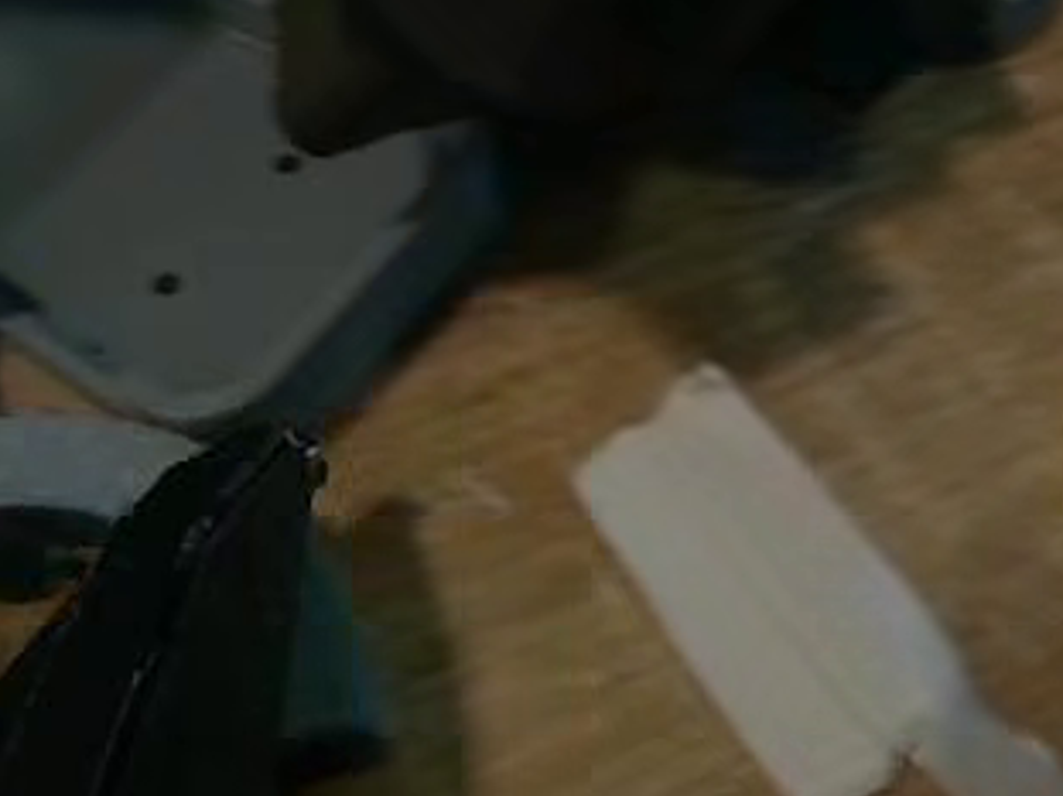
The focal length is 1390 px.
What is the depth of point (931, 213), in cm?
15.2
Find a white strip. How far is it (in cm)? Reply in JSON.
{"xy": [791, 596], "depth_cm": 12.5}
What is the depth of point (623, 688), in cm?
12.2
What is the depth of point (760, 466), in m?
0.133
